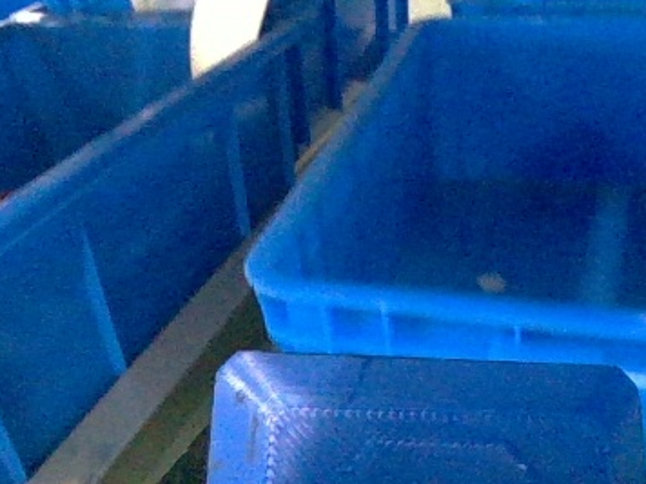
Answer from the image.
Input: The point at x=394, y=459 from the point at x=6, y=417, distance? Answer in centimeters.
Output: Straight line: 39.7 cm.
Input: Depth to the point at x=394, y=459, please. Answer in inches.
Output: The point at x=394, y=459 sits about 2.5 in away.
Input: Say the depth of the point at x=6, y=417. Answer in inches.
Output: The point at x=6, y=417 sits about 16.1 in away.
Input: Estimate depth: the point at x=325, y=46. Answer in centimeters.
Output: 80.8 cm or so.
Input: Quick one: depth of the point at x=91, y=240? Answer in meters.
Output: It's about 0.453 m away.
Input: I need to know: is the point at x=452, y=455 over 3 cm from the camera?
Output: Yes.
